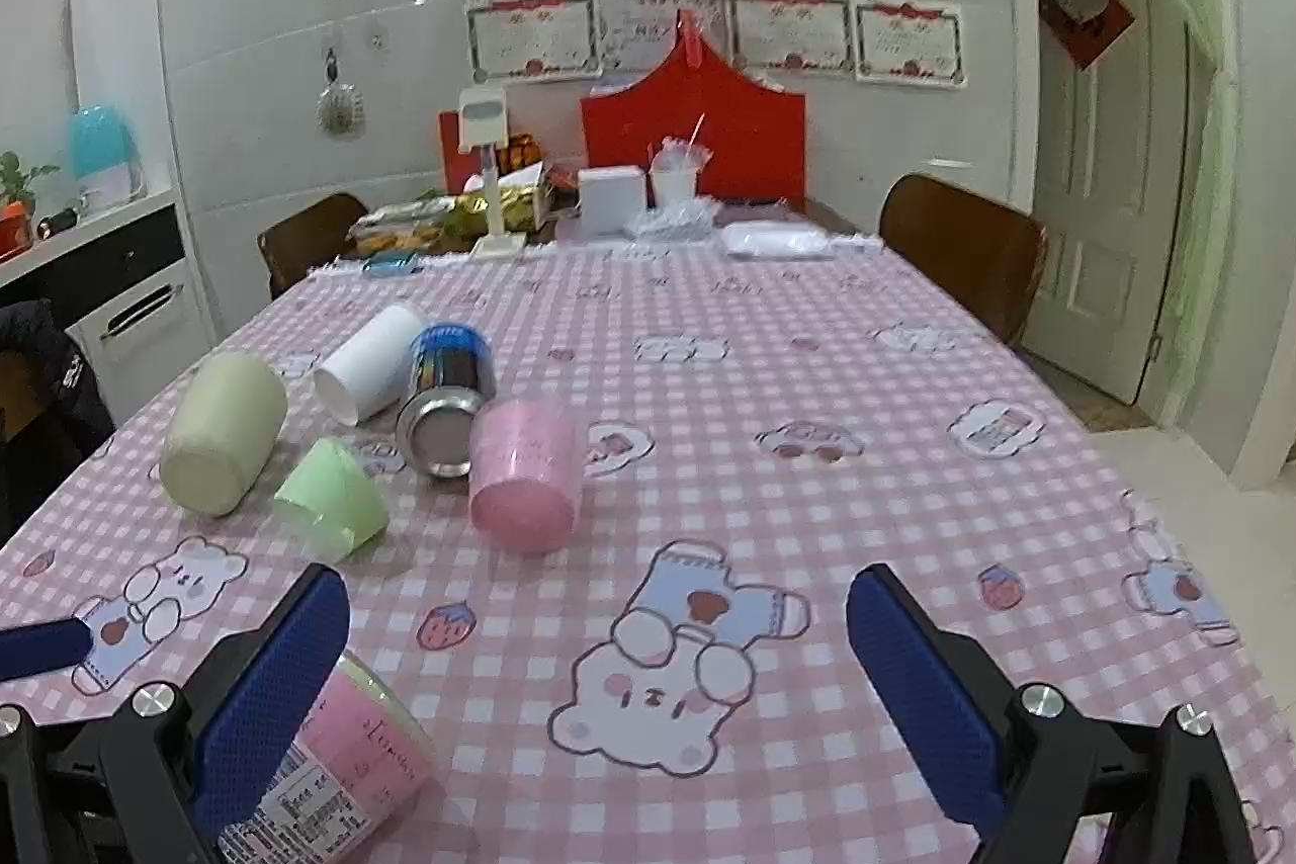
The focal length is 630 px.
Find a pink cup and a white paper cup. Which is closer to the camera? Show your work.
Pink cup: pixel (527, 450), depth: about 31.1 cm
White paper cup: pixel (358, 377), depth: about 43.3 cm
Compare the depths: 31.1 < 43.3
Answer: pink cup
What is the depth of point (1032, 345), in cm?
198.3
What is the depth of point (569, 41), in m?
1.15
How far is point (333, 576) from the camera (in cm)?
10.4
